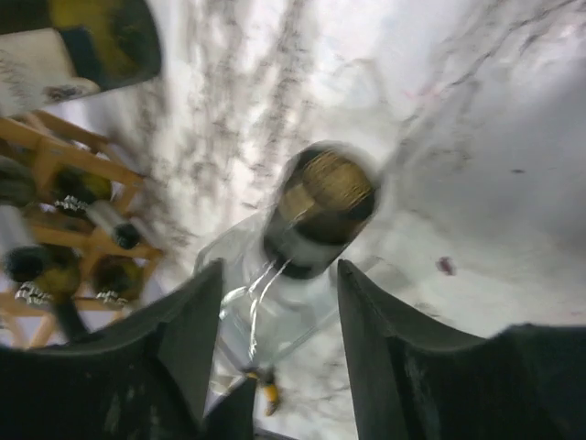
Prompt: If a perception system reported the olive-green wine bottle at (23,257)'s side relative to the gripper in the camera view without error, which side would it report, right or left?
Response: Left

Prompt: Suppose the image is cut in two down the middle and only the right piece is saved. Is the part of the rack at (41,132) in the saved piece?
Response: No

